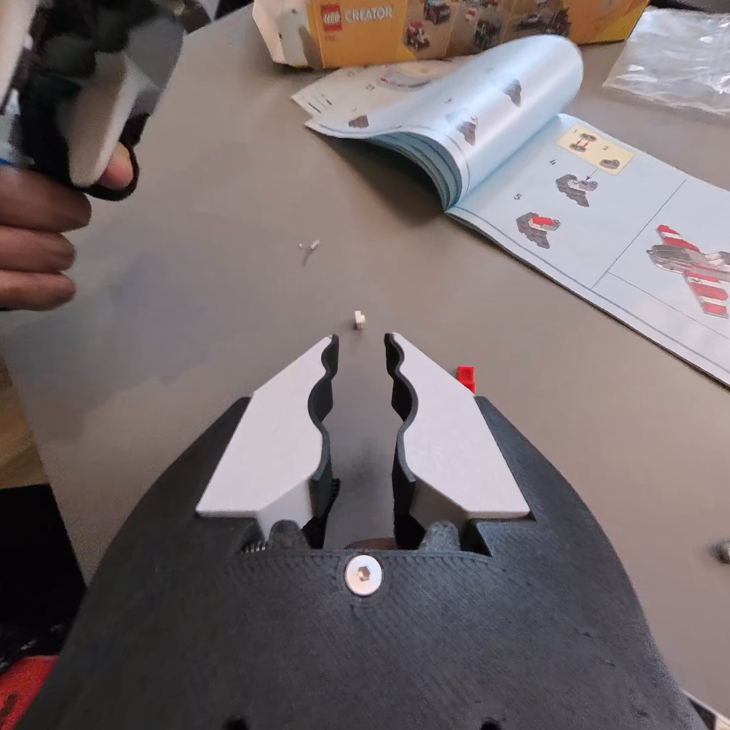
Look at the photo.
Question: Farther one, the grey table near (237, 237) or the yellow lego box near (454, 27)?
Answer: the yellow lego box

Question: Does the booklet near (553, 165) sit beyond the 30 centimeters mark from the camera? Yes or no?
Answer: no

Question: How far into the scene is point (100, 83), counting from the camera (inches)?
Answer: roughly 4.6 inches

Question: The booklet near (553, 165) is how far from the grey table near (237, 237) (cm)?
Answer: roughly 22.5 centimeters

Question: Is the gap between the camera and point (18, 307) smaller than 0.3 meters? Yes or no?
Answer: yes

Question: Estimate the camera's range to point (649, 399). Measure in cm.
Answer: roughly 15.5 centimeters

